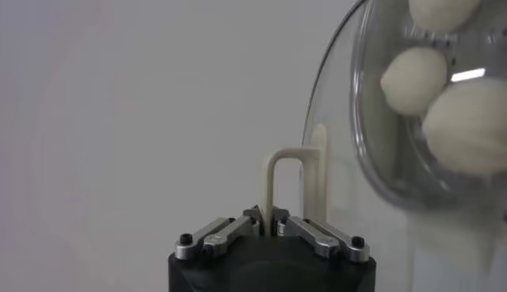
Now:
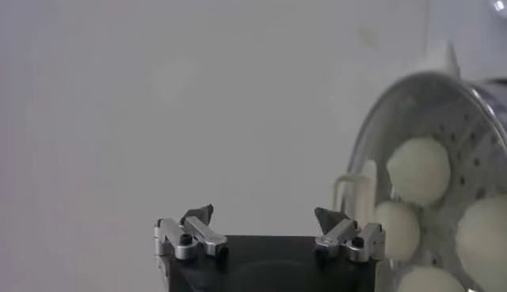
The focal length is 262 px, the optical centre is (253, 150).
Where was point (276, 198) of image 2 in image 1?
[270, 113]
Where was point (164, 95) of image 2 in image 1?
[123, 10]
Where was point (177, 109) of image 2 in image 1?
[141, 25]
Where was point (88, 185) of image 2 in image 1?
[56, 128]
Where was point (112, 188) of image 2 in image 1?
[83, 128]
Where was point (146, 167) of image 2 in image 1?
[118, 98]
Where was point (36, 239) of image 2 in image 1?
[10, 196]
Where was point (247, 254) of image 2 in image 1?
on the gripper
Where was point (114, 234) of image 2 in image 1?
[96, 179]
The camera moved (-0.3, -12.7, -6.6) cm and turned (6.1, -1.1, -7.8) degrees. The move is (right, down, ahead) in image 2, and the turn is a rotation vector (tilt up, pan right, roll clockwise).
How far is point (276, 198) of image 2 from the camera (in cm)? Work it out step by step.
Match in image 1: (270, 113)
Lens distortion: small
Without the rotation = (270, 113) rotated by (-6.1, 1.1, 7.8) degrees = (278, 144)
Disparity in y = 144 - 198 = -54 px
Pixels from centre = 144 - 150 = -6 px
Depth = (focal length × move down - pixels from centre × move ahead) / disparity = (262 × (-12.7) - (-6) × (-6.6)) / (-54) = (-3327.4 - 39.6) / (-54) = -3367 / (-54) = 62.4 cm
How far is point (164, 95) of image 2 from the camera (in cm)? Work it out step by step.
Match in image 1: (123, 10)
Lens distortion: small
Without the rotation = (123, 10) rotated by (-6.1, 1.1, 7.8) degrees = (153, 30)
Disparity in y = 30 - 95 = -65 px
Pixels from centre = 30 - 150 = -120 px
Depth = (focal length × move down - pixels from centre × move ahead) / disparity = (262 × (-12.7) - (-120) × (-6.6)) / (-65) = (-3327.4 - 792) / (-65) = -4119.4 / (-65) = 63.4 cm
